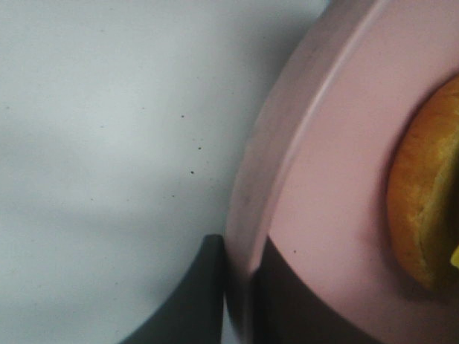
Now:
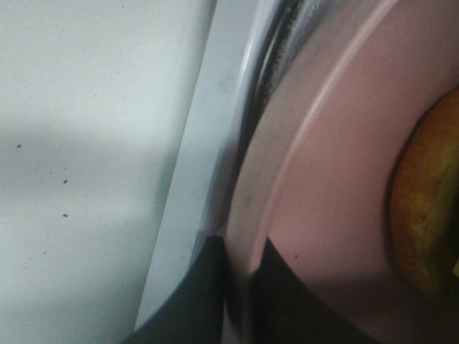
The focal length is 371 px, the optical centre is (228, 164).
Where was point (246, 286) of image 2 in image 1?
on the gripper
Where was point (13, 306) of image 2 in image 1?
[152, 217]
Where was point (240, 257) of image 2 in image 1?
on the gripper
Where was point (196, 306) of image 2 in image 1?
on the gripper
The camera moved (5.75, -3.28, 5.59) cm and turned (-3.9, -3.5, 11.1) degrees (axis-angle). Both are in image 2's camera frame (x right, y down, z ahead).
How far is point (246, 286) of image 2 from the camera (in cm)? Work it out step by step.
Same point in image 1: it moves with the camera, so can't triangulate
Depth by eye ~ 8.9 cm
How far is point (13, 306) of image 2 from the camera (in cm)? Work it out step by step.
Same point in image 1: (152, 217)
Lens distortion: small
With the camera's turn undone = (152, 217) rotated by (3.9, 3.5, -11.1) degrees = (185, 202)
Disparity in x = 185 - 13 = 172 px
Pixels from centre = 185 - 228 = -43 px
Depth = (focal length * move right - pixels from centre * move ahead) / disparity = (371 * 5.75 - (-43) * 5.59) / 172 = (2133.25 - (-240.37)) / 172 = 2373.62 / 172 = 13.8 cm
